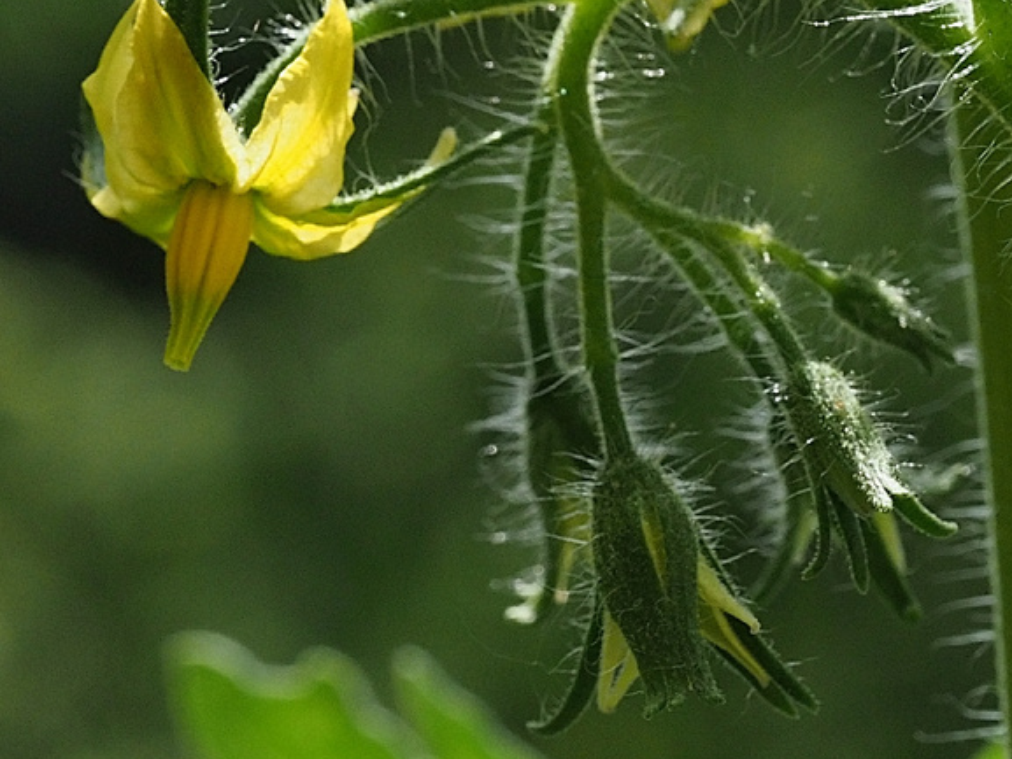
So how far is the orange stamen cone at (204, 262) from the curved green stem at (591, 212)?

They're about 2.0 cm apart.

What's the distance from my viewpoint to the curved green stem at (591, 212)?

Somewhere near 15.0 cm.

Camera distance of the flower bud at (648, 588)?

Approximately 14.2 cm.

